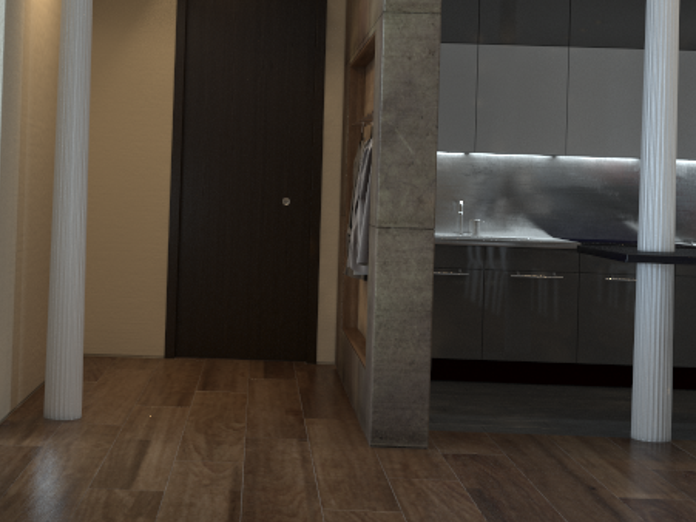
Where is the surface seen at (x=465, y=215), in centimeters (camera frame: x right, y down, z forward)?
(80, -32, 955)

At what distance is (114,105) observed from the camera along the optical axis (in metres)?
9.22

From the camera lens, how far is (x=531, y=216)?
9.58 meters

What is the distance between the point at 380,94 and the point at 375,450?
5.40ft

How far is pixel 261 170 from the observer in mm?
9399

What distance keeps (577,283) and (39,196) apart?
345 centimetres

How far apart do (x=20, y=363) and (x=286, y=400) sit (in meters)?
1.52

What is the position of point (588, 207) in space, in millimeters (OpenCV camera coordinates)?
(1646, -374, 9595)

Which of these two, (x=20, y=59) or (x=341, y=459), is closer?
(x=341, y=459)

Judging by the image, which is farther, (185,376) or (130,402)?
(185,376)

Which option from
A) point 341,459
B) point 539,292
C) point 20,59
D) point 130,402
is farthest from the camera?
point 539,292

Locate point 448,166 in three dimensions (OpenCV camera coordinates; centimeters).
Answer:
(69, -66, 951)

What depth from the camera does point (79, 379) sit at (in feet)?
22.5

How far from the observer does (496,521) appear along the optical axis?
16.9 ft

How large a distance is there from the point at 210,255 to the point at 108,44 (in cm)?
161

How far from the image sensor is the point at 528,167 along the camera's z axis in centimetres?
955

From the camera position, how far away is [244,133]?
938 centimetres

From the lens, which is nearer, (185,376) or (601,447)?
(601,447)

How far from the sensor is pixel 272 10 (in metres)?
9.34

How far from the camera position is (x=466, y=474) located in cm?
597

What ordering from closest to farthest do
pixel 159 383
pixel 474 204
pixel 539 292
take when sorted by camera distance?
pixel 159 383 < pixel 539 292 < pixel 474 204

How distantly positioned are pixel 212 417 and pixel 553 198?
3495mm

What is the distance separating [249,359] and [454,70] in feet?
7.95
